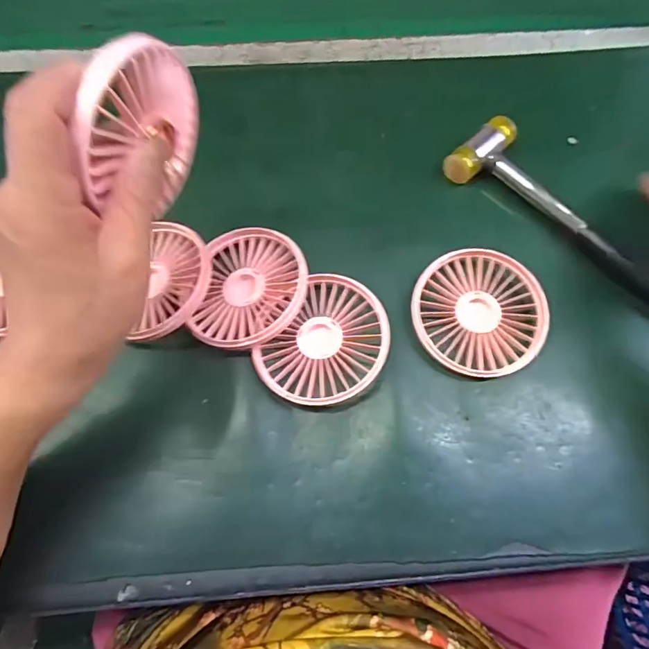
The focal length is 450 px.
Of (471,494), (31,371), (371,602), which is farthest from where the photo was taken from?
(371,602)

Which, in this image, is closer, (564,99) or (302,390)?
(302,390)

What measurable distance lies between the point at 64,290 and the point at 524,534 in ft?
0.92

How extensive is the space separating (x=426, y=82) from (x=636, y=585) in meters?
0.73

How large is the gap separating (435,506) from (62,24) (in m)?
0.54

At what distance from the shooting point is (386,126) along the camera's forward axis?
1.240 ft

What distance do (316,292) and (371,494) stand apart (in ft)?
0.45

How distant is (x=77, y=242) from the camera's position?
18.4cm

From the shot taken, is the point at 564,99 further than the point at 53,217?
Yes

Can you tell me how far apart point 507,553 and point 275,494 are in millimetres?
143

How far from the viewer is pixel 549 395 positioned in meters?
0.30

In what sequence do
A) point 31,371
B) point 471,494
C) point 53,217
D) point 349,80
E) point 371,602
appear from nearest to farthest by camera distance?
point 53,217
point 31,371
point 471,494
point 371,602
point 349,80

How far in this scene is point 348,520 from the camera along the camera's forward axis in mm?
275

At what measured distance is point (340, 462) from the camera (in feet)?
0.93

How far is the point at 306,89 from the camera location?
385mm

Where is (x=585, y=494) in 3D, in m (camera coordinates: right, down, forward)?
(0.161, 0.105, 0.278)

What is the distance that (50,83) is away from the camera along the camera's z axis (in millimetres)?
174

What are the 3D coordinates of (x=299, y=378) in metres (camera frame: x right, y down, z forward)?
(-0.016, 0.035, 0.294)

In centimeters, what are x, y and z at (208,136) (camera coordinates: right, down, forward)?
(-9.1, -14.7, 35.5)

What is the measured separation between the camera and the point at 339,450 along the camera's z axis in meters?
0.29

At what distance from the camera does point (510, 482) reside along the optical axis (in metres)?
0.28

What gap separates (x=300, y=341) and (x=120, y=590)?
0.18 metres

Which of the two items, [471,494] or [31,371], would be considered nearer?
[31,371]
